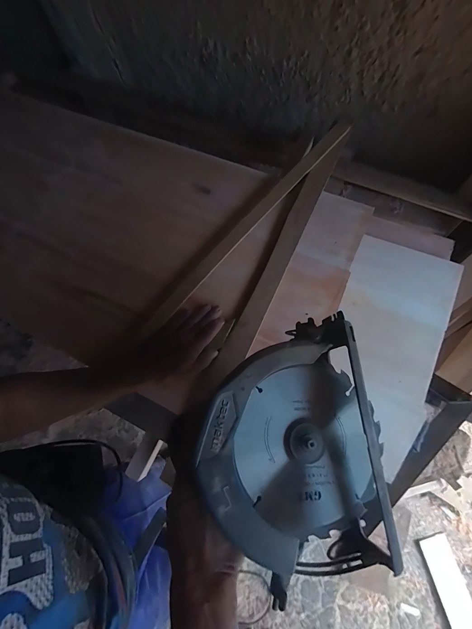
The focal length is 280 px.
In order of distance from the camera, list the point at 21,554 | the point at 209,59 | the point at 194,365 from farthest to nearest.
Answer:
1. the point at 209,59
2. the point at 194,365
3. the point at 21,554

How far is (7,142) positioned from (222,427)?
89.1 centimetres

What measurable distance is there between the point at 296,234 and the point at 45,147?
2.094 ft

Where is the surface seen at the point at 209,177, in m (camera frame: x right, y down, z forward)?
(-0.057, -0.298, 0.615)

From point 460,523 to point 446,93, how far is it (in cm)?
142.9

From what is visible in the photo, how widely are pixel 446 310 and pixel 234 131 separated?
2.421 feet

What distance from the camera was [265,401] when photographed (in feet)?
0.98

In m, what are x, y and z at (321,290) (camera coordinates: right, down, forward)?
(0.164, -0.046, 0.542)

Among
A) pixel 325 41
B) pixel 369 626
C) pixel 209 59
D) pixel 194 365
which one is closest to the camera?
pixel 194 365

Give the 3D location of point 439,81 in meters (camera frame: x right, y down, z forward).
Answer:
(0.432, -0.494, 0.600)

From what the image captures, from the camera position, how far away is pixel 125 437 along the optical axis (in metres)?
1.25

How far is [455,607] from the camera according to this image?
101.7cm

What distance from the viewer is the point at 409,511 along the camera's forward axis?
3.670 feet

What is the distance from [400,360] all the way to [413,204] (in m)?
0.42

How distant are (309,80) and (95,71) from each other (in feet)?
2.08

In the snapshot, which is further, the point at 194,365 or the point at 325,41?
the point at 325,41

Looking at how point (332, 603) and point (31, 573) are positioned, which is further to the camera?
point (332, 603)

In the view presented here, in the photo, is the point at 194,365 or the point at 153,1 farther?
the point at 153,1

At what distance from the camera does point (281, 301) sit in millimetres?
566

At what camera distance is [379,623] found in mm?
1032

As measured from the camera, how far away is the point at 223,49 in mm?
699

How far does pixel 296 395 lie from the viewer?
0.31 m

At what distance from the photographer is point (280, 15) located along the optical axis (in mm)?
598
